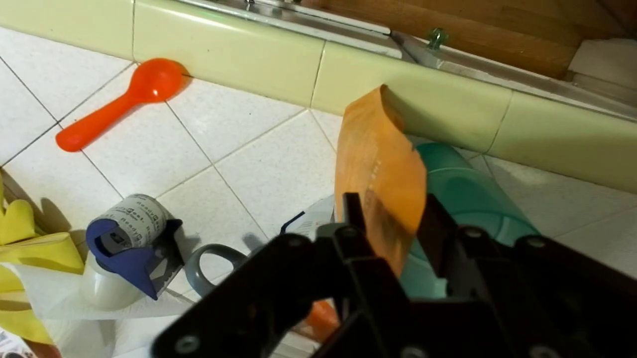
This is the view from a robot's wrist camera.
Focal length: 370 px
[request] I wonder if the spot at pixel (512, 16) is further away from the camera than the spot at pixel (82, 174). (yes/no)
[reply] Yes
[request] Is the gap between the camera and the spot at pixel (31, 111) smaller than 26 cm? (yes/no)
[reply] No
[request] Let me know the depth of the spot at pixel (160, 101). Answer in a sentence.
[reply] Relative to the camera, the spot at pixel (160, 101) sits at a depth of 32.2 cm.
